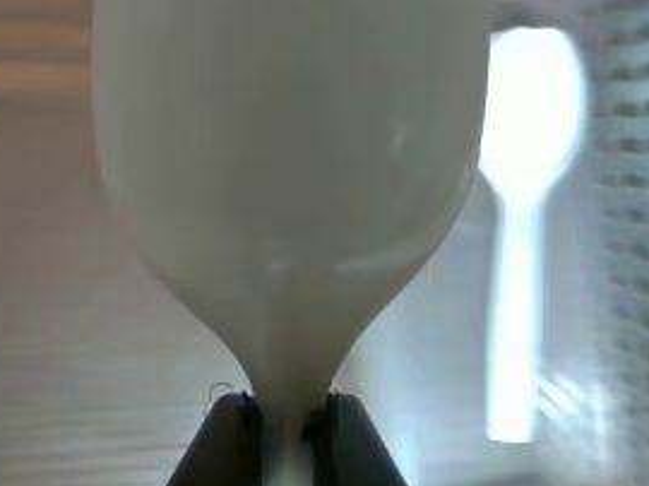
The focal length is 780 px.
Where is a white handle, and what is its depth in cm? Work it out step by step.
Position in the image: (515, 340)
Edge pixels: (509, 442), (521, 208)
Apparent span = sqrt((521 - 509)^2 + (442 - 208)^2) = 234 px
Actual span: about 9.9 cm
Depth = focal length * actual span / apparent span = 780 * 9.9 / 234 = 33.0 cm
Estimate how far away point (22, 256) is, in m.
0.307
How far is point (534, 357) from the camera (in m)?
0.328
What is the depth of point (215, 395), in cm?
31.8
